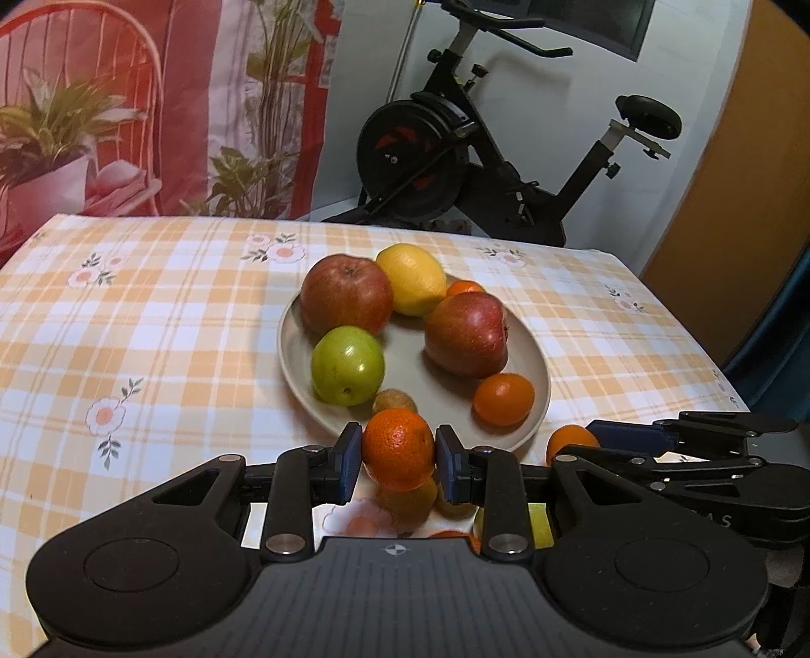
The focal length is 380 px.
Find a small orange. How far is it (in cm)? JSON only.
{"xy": [504, 398], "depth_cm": 23.2}
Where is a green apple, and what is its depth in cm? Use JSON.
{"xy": [347, 366], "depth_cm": 21.2}
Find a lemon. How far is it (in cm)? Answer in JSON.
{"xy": [417, 277], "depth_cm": 28.2}
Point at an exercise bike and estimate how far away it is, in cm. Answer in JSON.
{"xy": [414, 167], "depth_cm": 124.0}
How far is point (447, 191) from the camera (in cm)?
123.5
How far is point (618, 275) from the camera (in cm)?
50.5
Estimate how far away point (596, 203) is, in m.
1.184
